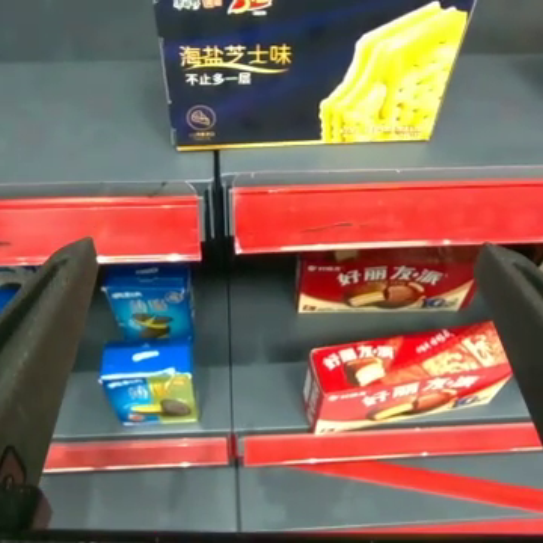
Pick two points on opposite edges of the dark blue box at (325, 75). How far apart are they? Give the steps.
Physical size ≈ 16.4 cm
Endpoints: (165, 75), (450, 75)
Size in the image = 450 − 165 = 285 px
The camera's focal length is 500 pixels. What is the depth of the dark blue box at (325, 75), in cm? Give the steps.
Distance = focal length × physical size / size in the image = 500 × 16.4 / 285 = 28.8 cm
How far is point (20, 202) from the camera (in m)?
0.292
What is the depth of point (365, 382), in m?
0.564
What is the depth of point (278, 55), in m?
0.275
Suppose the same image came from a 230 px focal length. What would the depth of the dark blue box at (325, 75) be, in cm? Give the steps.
Distance = focal length × physical size / size in the image = 230 × 16.4 / 285 = 13.2 cm
